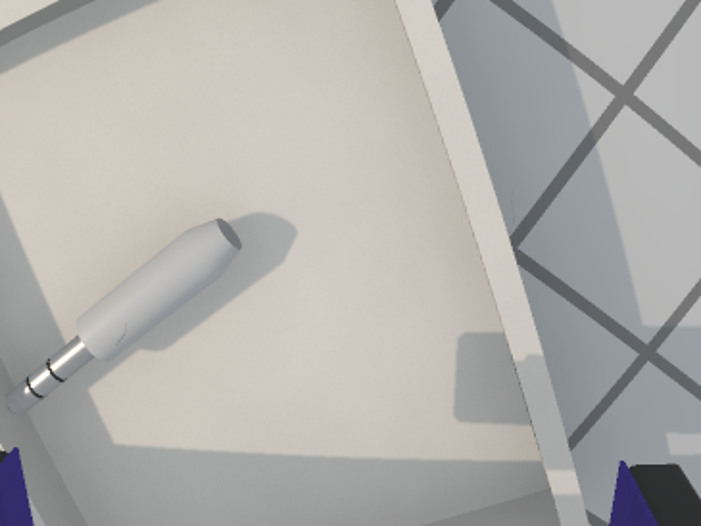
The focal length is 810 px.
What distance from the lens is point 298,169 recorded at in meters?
0.17

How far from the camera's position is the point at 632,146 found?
0.550 ft

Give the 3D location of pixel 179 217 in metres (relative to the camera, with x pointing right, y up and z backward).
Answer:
(-0.037, 0.010, -0.174)

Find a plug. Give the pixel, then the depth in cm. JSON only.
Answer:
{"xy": [135, 306], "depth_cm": 16.7}

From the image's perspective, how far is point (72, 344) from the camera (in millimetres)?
175

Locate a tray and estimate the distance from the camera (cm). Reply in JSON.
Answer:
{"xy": [329, 304], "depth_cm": 17.8}

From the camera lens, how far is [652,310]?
0.581 ft

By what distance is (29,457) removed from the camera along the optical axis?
18.3 cm

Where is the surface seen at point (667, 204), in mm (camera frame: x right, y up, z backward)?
(70, 14, -171)

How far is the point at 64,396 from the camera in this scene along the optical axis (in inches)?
7.37

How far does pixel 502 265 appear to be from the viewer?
0.512ft

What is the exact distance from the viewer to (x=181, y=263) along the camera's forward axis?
0.539ft
